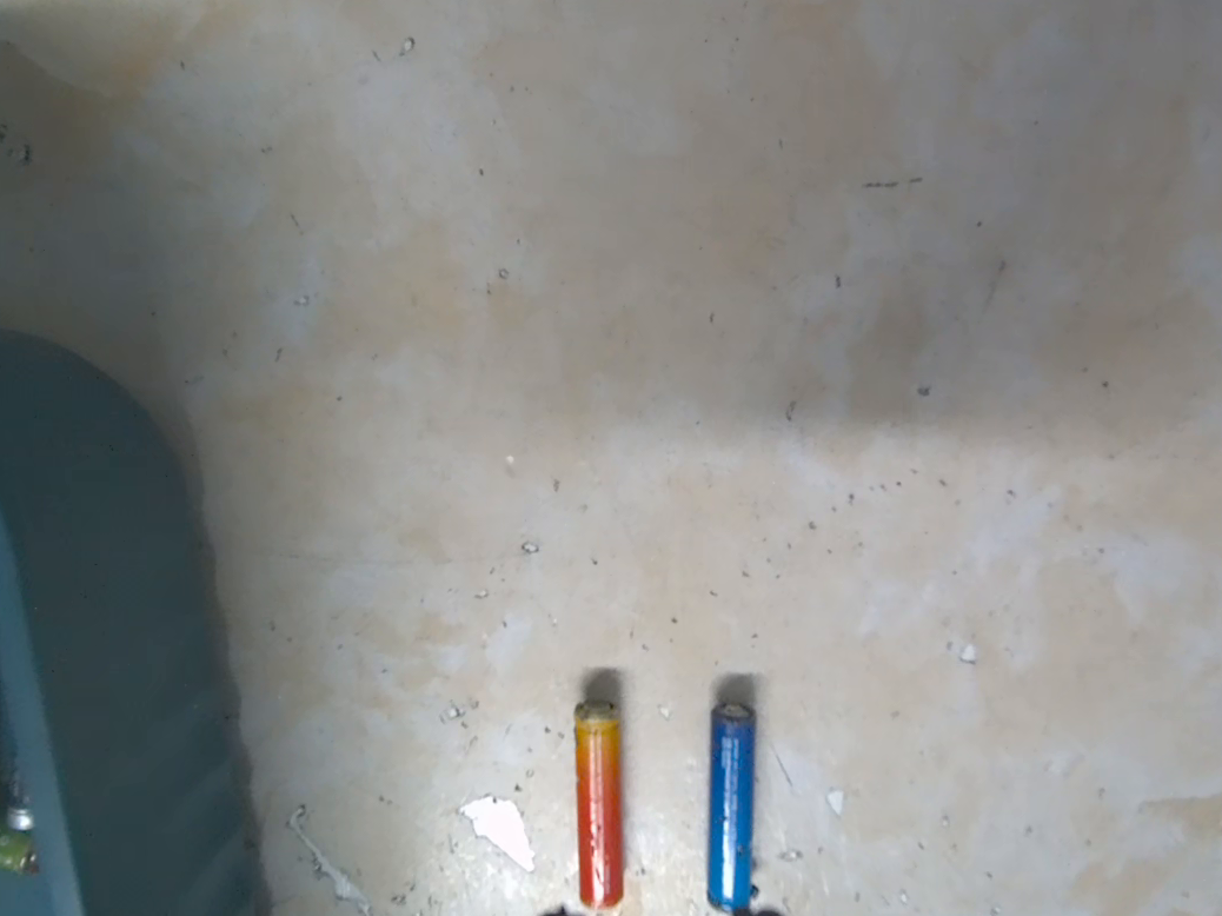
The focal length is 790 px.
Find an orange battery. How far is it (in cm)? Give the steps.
Location: (602, 808)
Edges: (597, 710), (601, 909)
Size in the image = √((601 - 597)² + (909 - 710)²) = 199 px
Physical size ≈ 4.3 cm
Distance = focal length · physical size / size in the image = 790 · 4.3 / 199 = 17.1 cm
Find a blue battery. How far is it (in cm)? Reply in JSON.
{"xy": [732, 808], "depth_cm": 17.3}
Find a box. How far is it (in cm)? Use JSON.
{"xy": [131, 671], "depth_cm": 13.9}
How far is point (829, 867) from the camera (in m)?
0.184
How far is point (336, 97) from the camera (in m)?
0.167
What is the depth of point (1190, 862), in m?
0.182
